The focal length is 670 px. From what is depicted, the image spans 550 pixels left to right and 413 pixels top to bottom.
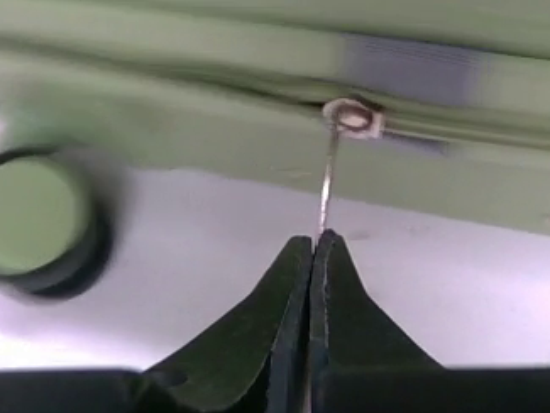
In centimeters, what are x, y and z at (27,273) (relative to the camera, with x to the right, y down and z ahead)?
(-10.0, 2.7, 28.2)

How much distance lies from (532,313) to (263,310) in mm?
184

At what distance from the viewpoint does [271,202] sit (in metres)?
0.293

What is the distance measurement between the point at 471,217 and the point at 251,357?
0.202m

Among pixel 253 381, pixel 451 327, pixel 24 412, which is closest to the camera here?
pixel 24 412

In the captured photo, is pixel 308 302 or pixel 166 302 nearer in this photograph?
pixel 308 302

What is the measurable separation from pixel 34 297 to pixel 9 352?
25 millimetres

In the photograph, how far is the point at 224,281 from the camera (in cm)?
28.5

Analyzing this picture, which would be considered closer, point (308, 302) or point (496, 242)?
point (308, 302)

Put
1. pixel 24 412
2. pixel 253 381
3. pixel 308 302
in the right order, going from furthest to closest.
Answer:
1. pixel 308 302
2. pixel 253 381
3. pixel 24 412

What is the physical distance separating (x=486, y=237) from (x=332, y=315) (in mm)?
188

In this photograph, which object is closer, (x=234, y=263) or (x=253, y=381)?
(x=253, y=381)

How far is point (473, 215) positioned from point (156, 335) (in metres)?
0.138

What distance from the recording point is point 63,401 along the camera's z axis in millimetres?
34

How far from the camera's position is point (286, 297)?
105 mm

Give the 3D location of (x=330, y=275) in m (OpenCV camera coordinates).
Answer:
(0.010, 0.012, 0.115)

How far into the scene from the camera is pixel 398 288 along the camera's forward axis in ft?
0.877

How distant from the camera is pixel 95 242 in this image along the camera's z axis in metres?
0.295

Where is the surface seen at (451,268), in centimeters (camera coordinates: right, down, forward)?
(7.1, 2.5, 26.5)

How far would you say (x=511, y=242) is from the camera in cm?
26.3

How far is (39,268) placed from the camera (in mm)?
282

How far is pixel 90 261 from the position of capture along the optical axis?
29.5cm

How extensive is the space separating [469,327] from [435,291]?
0.74 inches
